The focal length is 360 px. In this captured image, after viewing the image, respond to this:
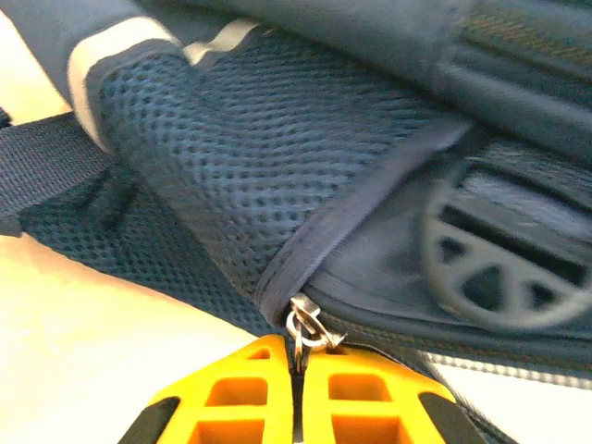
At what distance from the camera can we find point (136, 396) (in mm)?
144

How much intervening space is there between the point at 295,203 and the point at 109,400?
121mm

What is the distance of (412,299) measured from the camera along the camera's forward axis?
6.9 centimetres

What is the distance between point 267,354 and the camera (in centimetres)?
8.0

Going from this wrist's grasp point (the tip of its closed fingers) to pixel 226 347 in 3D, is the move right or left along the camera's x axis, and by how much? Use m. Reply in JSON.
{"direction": "left", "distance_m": 0.031}

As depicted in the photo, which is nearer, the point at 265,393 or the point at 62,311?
the point at 265,393

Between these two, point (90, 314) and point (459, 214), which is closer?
point (459, 214)

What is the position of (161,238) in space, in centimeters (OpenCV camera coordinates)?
(-5.5, 0.8, 15.1)

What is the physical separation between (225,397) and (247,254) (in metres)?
0.029

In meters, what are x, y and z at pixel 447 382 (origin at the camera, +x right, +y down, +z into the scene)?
(0.031, 0.032, 0.071)

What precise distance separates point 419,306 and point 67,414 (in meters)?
0.141

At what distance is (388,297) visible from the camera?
0.228 feet

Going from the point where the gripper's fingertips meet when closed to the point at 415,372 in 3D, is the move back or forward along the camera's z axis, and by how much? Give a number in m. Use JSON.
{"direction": "back", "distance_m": 0.025}

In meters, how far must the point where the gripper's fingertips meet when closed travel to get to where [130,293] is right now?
0.094

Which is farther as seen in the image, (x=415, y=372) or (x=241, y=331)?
(x=241, y=331)

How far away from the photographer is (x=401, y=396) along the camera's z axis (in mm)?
61

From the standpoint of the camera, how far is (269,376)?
70 mm

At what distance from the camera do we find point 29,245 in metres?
0.148

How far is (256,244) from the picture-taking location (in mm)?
79

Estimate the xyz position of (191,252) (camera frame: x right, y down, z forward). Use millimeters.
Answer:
(-42, 14, 151)

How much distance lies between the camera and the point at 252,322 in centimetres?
15.6

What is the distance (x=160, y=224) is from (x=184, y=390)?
0.097 meters

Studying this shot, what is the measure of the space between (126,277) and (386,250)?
118mm

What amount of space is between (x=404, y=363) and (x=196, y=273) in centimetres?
10.2

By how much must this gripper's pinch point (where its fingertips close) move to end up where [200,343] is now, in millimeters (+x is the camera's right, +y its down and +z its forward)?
(-41, 20, 65)
